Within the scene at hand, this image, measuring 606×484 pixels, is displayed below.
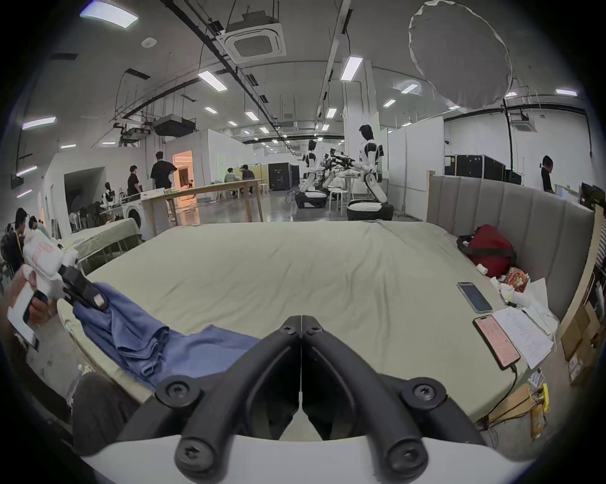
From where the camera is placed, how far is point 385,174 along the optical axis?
10.924 feet

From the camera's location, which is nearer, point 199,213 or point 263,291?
point 263,291

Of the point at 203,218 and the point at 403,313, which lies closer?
the point at 403,313

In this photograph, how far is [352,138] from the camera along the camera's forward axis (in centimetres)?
509.5

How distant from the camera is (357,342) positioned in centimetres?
30.0

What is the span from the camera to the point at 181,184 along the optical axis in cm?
638.4

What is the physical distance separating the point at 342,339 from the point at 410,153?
3472mm

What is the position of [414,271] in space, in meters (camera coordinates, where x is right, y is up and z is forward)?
(0.371, -0.097, 0.516)

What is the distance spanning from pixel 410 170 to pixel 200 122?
28.433ft

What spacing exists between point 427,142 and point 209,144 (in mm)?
7017

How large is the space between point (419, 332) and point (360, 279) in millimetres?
239

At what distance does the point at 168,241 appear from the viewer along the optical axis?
3.033 ft

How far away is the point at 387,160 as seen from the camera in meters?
3.539

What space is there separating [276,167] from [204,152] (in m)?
3.132

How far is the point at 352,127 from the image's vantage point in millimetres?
4959

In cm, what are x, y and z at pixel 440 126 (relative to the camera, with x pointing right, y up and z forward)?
(199.0, 168.6, 172.0)

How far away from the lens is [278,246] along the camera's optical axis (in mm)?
775

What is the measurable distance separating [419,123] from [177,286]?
3.589m

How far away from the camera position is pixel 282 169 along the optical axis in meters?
7.354

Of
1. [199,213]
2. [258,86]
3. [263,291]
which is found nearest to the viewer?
[263,291]

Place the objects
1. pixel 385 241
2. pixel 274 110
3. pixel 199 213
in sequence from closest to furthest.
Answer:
1. pixel 385 241
2. pixel 199 213
3. pixel 274 110

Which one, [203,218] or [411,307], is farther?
[203,218]

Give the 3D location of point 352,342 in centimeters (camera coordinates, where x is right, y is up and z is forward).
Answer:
(9.4, -19.1, 30.1)
